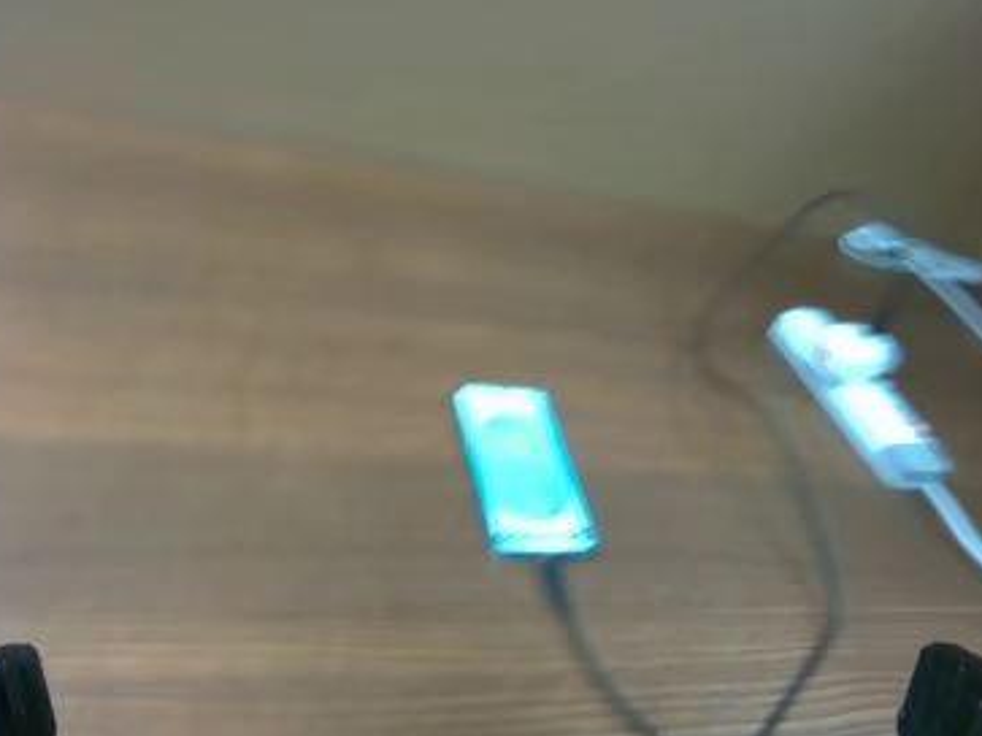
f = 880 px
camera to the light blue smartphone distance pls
The distance between the lens and the light blue smartphone is 22.6 inches.
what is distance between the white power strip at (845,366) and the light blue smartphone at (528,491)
Taking depth into account, the white power strip at (845,366) and the light blue smartphone at (528,491) are 13.7 inches apart.
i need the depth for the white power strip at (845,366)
The distance from the camera to the white power strip at (845,366) comes out to 29.8 inches.
